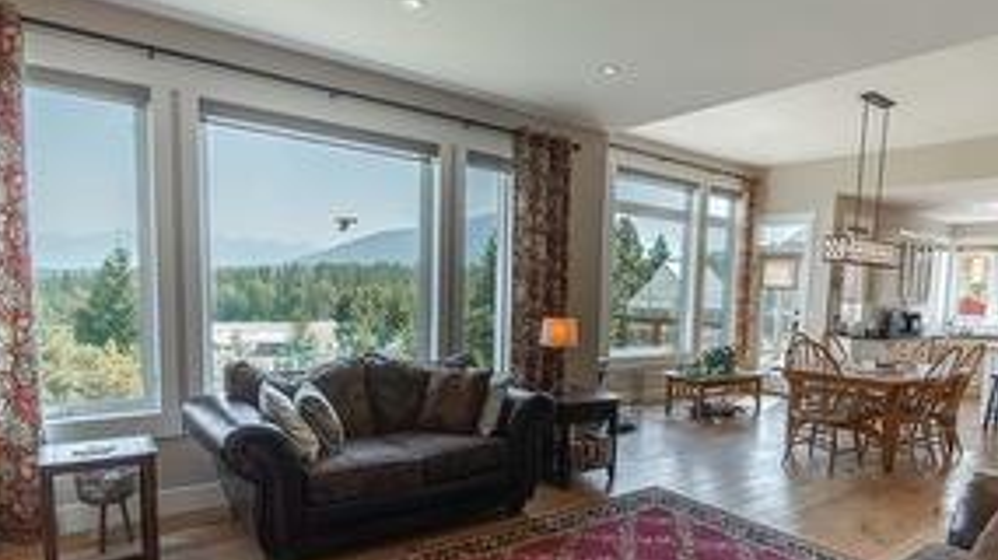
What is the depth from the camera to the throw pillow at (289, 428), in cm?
299.4
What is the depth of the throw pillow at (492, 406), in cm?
368.4
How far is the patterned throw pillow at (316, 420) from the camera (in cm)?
318.2
